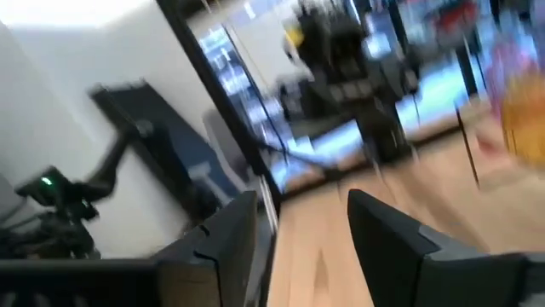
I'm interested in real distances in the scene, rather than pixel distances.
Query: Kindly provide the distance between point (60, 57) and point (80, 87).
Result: 0.30 m.
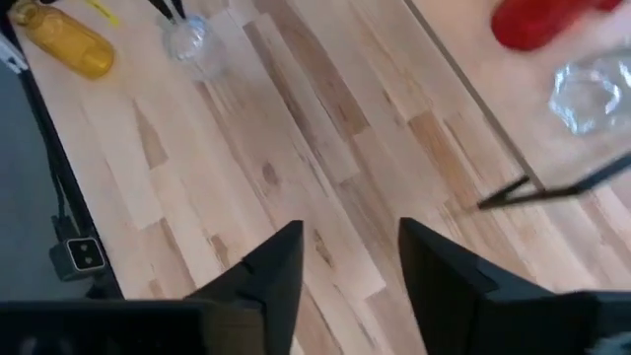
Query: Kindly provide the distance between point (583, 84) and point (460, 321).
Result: 0.32 m.
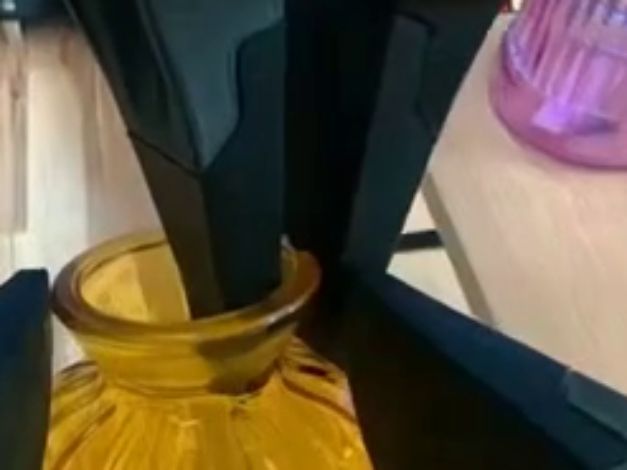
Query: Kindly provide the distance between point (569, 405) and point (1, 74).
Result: 0.48 m.
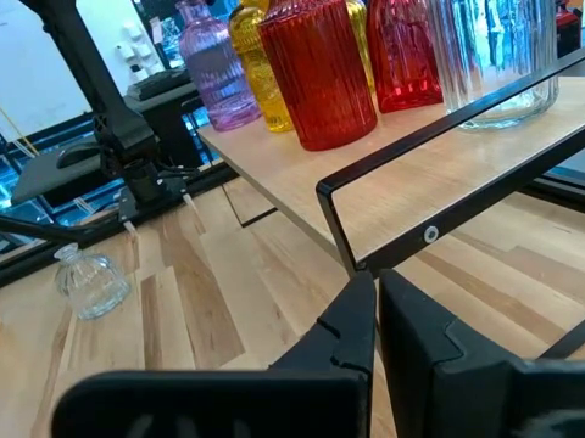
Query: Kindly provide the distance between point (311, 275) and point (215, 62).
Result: 0.24 m.
